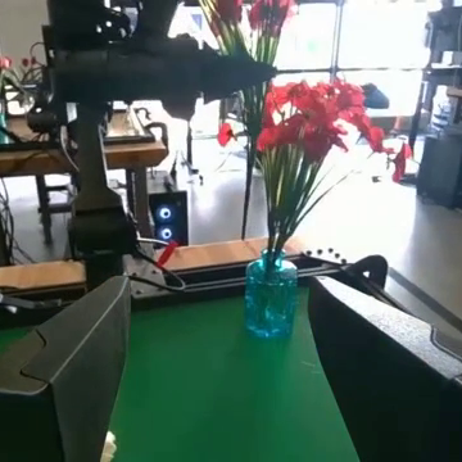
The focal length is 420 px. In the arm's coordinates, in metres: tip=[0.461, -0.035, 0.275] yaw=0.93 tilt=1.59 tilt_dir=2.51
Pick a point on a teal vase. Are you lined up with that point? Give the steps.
Teal vase: pixel (271, 295)
Spot straight below the gripper: below the picture
Error right in the picture: about 0.082 m
Error up in the picture: about 0.347 m
Picture right, in the arm's axes = (cos(yaw), sin(yaw)) = (cos(0.93), sin(0.93)) = (0.598, 0.802)
Picture up, in the arm's axes = (-sin(yaw), cos(yaw)) = (-0.802, 0.598)
Move = error right * picture right + error up * picture up = 0.082 * (0.598, 0.802) + 0.347 * (-0.802, 0.598) = (-0.229, 0.273) m
New position = tip + move = (0.461, -0.035) + (-0.229, 0.273) = (0.232, 0.238) m
Length of the move = sqrt((-0.229)^2 + 0.273^2) = 0.356 m
Lined up (within 0.02 m)? 0.356 >= 0.02, so no
